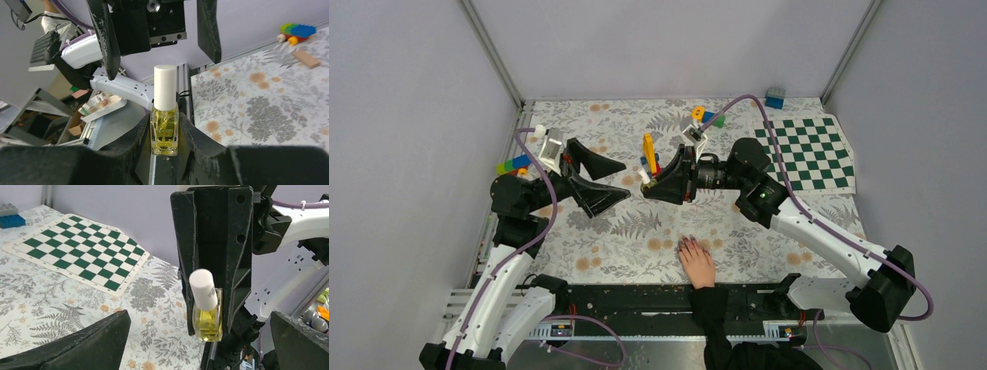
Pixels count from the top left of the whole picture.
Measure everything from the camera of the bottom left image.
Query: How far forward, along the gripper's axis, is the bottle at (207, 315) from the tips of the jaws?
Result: 17 mm
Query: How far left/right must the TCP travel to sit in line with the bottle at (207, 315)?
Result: Right 7 mm
